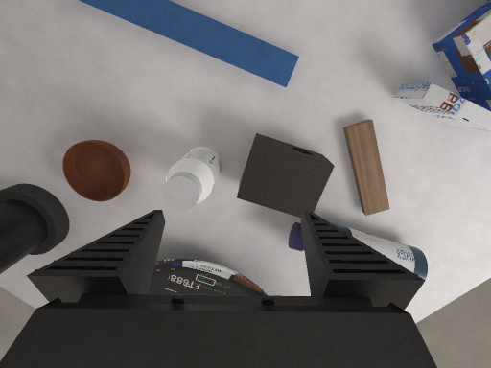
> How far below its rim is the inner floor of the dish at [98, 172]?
1.7 centimetres
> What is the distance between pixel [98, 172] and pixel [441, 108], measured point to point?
35.1 centimetres
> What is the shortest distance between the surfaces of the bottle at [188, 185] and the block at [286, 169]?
2.5 centimetres
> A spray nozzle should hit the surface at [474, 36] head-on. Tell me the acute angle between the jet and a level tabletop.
90 degrees
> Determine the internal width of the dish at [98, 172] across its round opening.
6.7 centimetres
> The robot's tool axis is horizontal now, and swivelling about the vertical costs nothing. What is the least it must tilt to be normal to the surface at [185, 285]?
90 degrees
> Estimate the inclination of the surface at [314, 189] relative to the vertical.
90 degrees
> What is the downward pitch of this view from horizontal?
70 degrees
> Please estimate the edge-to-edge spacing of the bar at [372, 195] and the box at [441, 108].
3.0 centimetres
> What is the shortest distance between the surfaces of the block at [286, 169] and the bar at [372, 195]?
2.7 centimetres
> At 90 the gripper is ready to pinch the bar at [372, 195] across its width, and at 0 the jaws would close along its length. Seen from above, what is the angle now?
71 degrees
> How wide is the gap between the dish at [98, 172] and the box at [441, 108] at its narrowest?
28.9 centimetres
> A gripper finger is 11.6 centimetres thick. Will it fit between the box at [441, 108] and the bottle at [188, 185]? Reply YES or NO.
YES
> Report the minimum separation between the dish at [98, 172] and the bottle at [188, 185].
6.0 centimetres
